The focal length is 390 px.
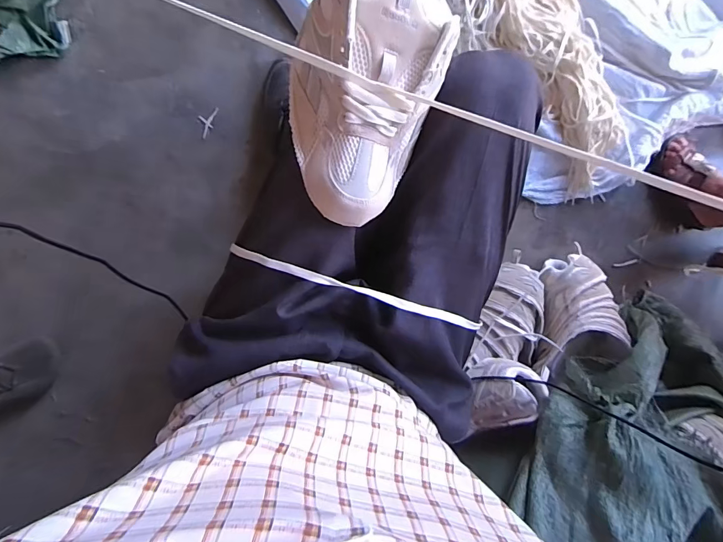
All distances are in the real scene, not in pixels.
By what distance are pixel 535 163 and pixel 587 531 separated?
693mm

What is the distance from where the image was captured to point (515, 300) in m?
0.778

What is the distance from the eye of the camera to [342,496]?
0.255m

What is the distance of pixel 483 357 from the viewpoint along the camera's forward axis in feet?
2.552

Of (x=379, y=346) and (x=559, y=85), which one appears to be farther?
(x=559, y=85)

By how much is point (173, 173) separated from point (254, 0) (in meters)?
0.379

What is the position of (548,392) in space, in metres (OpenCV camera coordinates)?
(0.342, 0.222, 0.713)

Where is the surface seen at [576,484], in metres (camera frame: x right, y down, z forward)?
(0.328, 0.327, 0.594)

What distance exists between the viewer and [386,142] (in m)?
0.341

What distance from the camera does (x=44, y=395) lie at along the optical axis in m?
0.791

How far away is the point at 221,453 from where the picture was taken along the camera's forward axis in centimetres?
25.6

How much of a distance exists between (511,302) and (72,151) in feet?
3.001

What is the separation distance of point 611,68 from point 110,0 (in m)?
1.033

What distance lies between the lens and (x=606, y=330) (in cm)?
75.5

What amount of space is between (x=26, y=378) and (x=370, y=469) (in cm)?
82.4

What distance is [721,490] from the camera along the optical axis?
58.5 cm

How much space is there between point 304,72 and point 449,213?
0.594 feet

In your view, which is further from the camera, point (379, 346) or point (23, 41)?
point (23, 41)

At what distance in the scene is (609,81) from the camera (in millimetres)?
869

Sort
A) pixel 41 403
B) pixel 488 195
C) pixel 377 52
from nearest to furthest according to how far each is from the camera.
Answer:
pixel 377 52 < pixel 488 195 < pixel 41 403

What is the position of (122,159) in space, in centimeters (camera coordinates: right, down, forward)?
(-47.7, -22.3, 77.7)

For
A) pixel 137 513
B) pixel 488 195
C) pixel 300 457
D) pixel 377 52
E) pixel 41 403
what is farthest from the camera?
pixel 41 403
